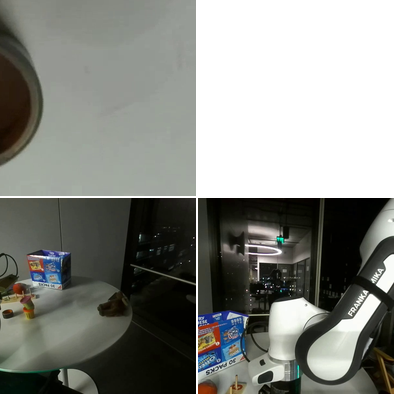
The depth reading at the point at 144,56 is 0.186 meters.
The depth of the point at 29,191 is 0.191 meters.
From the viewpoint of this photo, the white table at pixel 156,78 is 0.189 meters away.
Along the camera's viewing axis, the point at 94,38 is 0.181 meters out.
